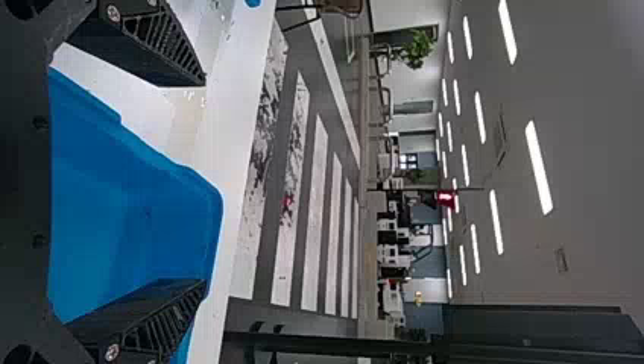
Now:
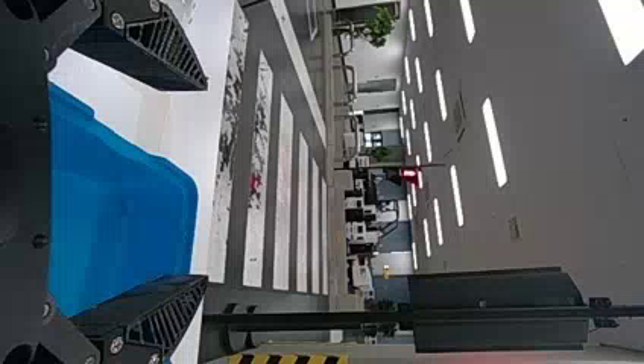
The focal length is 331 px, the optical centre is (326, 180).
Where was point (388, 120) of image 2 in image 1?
[424, 142]
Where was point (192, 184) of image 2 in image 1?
[217, 196]
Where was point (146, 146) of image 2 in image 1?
[172, 155]
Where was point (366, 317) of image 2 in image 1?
[396, 347]
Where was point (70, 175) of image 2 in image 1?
[97, 181]
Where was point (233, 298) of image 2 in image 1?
[260, 315]
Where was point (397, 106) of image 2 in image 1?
[433, 128]
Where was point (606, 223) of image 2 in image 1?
out of view
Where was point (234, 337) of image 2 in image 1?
[259, 357]
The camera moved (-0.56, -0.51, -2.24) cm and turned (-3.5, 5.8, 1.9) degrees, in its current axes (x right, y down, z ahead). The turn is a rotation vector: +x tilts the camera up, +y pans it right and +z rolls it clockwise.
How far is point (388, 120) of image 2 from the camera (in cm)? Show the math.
Same point in image 1: (424, 142)
Lens distortion: small
Without the rotation = (424, 142) rotated by (3.5, -5.8, -1.9) degrees = (388, 120)
Shift in x = 388 - 388 = 0 px, too small to triangulate
Estimated depth ~ 652.3 cm
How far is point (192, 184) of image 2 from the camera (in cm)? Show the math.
Same point in image 1: (217, 196)
Lens distortion: small
Without the rotation = (217, 196) rotated by (3.5, -5.8, -1.9) degrees = (179, 180)
Shift in x = 179 - 192 = -13 px
Pixels from centre = 179 - 326 = -147 px
Depth = (focal length * move right - pixels from centre * move ahead) / shift = (331 * (-0.56) - (-147) * (-2.24)) / (-13) = (-185.36 - 329.28) / (-13) = -514.64 / (-13) = 39.6 cm
